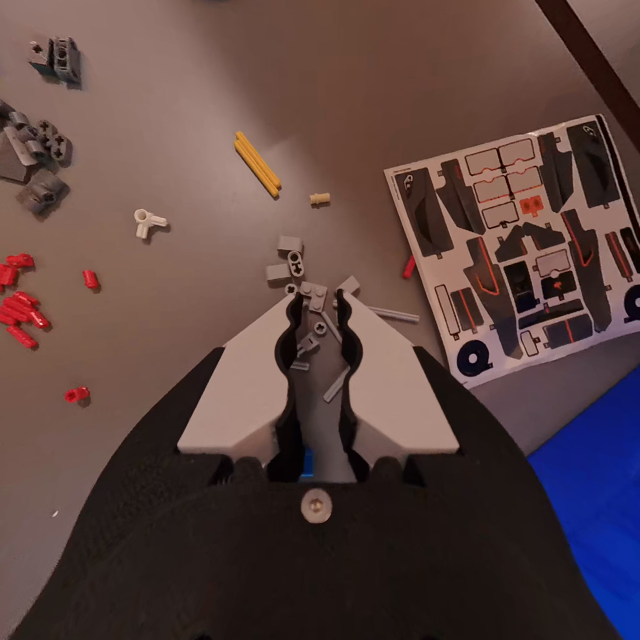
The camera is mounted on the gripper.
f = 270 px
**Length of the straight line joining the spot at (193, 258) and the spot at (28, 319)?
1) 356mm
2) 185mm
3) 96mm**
3) 96mm

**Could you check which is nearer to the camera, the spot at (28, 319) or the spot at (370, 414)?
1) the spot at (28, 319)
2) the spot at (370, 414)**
2) the spot at (370, 414)

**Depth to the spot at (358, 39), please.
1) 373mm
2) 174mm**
2) 174mm

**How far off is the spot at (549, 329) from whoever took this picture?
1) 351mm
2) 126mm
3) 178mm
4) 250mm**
3) 178mm

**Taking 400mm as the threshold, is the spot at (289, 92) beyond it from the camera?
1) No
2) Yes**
1) No

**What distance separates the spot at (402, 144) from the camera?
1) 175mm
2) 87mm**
1) 175mm

